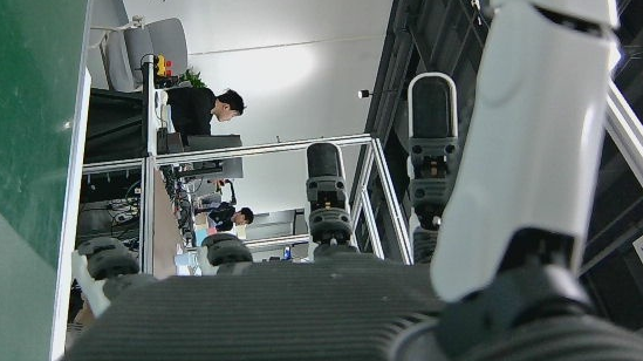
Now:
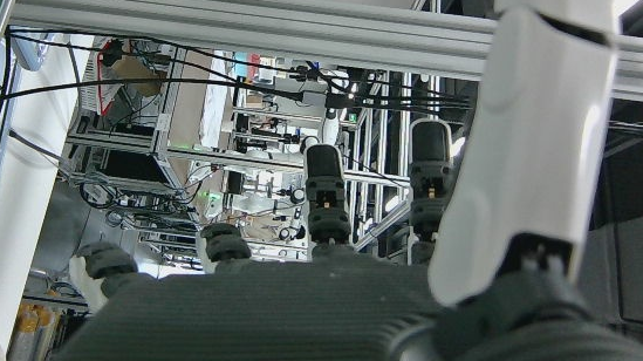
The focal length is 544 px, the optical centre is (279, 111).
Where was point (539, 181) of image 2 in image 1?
moved
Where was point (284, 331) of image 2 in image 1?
on the gripper
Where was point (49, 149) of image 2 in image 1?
out of view
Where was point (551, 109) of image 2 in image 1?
moved
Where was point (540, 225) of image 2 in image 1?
moved
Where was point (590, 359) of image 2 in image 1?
on the gripper
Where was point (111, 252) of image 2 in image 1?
on the gripper
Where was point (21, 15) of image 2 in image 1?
out of view
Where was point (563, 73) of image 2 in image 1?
moved
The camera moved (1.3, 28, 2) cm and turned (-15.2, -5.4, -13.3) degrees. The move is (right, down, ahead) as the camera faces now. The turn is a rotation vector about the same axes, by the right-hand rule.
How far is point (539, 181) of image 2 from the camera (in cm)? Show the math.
Same point in image 1: it moved, so can't triangulate
Estimated depth ≈ 9.1 cm
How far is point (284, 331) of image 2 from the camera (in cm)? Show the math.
Same point in image 1: it moves with the camera, so can't triangulate
Estimated depth ≈ 9.8 cm
